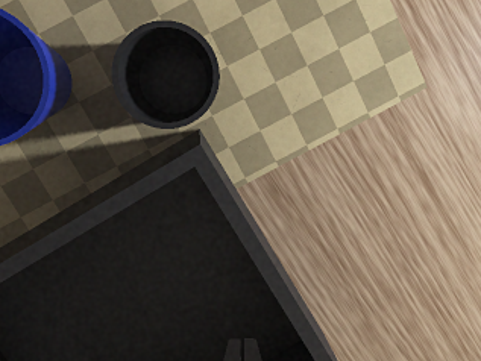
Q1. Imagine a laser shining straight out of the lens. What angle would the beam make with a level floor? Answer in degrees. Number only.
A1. 78

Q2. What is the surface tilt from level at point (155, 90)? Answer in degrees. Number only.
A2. 0

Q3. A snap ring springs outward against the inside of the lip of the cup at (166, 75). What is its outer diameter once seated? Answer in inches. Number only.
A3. 2

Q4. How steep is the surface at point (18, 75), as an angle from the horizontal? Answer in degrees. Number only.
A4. 0

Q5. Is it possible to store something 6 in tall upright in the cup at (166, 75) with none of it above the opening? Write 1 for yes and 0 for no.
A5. 0

